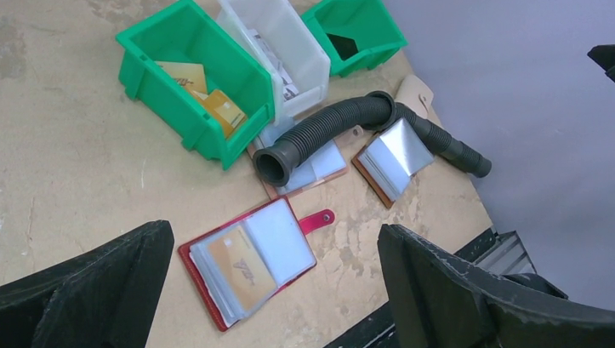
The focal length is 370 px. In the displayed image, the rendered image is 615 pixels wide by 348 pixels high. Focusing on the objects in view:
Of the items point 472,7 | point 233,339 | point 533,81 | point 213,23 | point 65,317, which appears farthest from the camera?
point 472,7

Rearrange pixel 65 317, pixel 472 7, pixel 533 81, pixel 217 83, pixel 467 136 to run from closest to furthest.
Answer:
pixel 65 317 → pixel 217 83 → pixel 533 81 → pixel 472 7 → pixel 467 136

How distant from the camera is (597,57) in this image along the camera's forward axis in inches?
15.62

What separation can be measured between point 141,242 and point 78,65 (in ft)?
1.31

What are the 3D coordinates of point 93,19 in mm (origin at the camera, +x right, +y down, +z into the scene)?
(-270, -194, 446)

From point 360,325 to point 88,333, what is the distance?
468 mm

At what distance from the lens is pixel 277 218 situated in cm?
46.8

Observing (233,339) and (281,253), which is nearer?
(233,339)

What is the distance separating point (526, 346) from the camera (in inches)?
2.31

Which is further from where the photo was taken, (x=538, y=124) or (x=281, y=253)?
(x=538, y=124)

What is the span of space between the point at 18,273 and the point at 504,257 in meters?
0.79

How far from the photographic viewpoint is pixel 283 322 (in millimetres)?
442

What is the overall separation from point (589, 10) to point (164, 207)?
0.73 m

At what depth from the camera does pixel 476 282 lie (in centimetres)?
8.5

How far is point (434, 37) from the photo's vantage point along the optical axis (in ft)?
2.74

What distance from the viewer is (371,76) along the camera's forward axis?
73.3 centimetres

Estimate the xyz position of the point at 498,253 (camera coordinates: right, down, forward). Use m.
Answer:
(0.379, 0.157, 0.744)

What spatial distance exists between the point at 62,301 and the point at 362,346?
0.48 meters

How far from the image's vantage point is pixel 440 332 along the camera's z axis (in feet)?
0.30

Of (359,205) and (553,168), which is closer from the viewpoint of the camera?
(359,205)

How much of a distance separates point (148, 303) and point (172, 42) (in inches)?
16.89

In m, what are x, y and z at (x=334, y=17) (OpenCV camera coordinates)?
(0.050, -0.292, 0.681)

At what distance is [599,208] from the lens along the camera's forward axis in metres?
0.68
